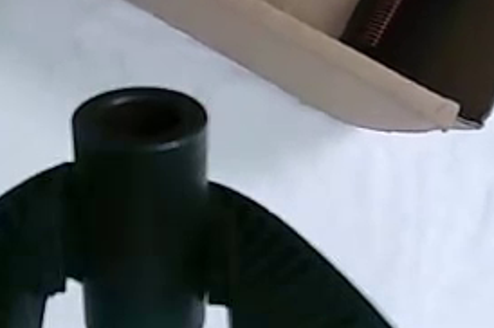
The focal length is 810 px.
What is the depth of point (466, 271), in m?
0.269
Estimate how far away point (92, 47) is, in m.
0.252
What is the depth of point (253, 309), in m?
0.103
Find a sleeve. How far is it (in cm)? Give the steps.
Location: (139, 255)
Edge pixels: (86, 224), (206, 220)
Span in the image = sqrt((206 - 86)**2 + (224 - 220)**2) = 120 px
True span ~ 1.9 cm
Depth = focal length * true span / span in the image = 810 * 1.9 / 120 = 12.8 cm
